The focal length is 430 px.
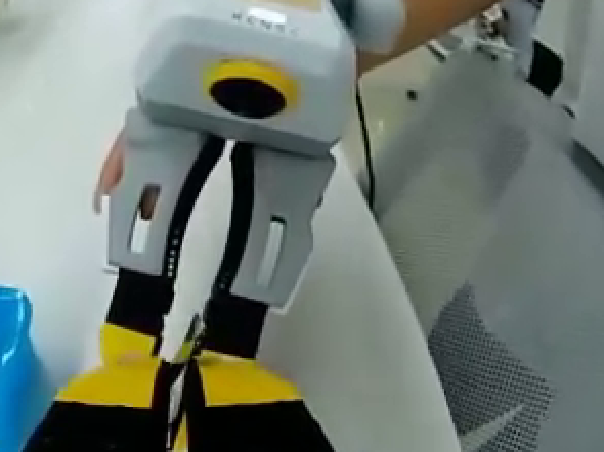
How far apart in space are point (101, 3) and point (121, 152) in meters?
0.693

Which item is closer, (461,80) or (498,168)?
(498,168)

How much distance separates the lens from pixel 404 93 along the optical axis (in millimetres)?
2593

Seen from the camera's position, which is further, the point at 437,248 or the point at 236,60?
the point at 437,248

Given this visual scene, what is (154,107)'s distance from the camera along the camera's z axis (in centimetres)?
14.5

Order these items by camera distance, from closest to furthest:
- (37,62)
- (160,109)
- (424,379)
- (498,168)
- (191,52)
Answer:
1. (191,52)
2. (160,109)
3. (424,379)
4. (498,168)
5. (37,62)

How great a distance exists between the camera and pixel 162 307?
153 millimetres

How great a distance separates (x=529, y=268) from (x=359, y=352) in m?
0.136

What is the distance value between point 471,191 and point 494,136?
47mm

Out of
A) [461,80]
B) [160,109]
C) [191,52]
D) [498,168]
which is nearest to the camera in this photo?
[191,52]

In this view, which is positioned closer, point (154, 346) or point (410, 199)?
point (154, 346)

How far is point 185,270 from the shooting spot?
0.287 m

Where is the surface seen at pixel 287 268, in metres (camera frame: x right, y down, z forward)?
(-0.005, 0.017, 0.167)

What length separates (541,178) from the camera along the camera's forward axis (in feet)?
0.944

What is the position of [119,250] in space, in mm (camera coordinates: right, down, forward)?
(-67, 10, 151)

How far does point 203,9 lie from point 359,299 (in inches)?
9.53

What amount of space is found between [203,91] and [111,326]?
0.091 metres

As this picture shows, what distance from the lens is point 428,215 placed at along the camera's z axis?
1.169ft

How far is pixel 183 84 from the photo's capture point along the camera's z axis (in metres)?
0.126

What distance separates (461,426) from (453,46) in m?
2.067

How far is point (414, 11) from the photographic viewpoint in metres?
0.260

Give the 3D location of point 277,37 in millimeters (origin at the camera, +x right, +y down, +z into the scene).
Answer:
(-5, -51, 111)

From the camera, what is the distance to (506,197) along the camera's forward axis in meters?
0.308
